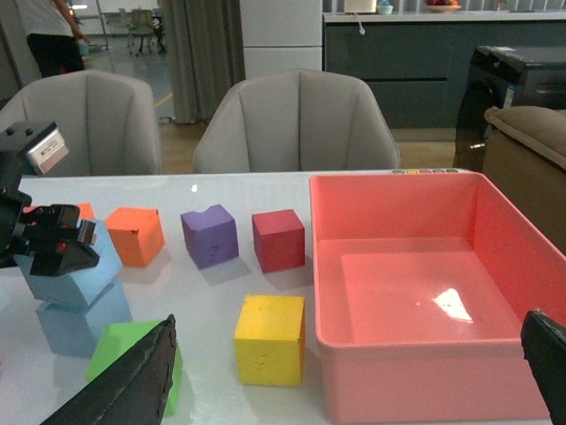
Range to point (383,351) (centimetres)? 30.3 centimetres
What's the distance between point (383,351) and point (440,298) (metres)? 0.229 metres
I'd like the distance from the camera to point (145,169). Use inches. 39.1 inches
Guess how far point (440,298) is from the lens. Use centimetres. 49.9 centimetres
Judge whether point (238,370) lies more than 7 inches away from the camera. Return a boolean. True
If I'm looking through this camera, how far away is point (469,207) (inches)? 23.3 inches
